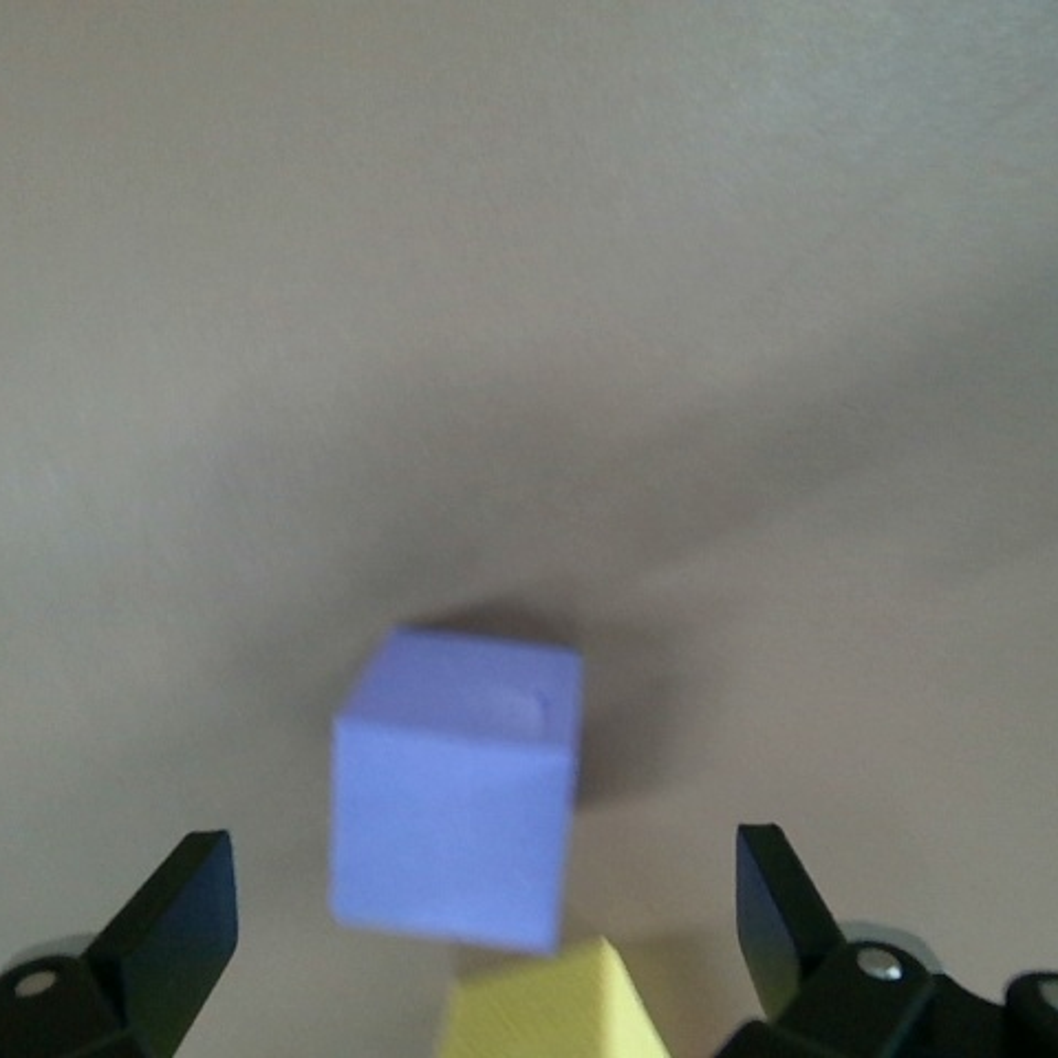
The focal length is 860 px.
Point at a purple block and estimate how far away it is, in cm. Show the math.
Pixel: (457, 726)
Edges: (435, 934), (467, 636)
Size in the image = sqrt((467 - 435)^2 + (934 - 636)^2) = 300 px
Physical size ≈ 8.2 cm
Distance = focal length * physical size / size in the image = 860 * 8.2 / 300 = 23.5 cm
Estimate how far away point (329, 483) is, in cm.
25.2
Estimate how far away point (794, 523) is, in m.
0.246
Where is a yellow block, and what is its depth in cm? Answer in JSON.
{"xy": [574, 1003], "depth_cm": 27.3}
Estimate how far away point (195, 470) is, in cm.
25.4
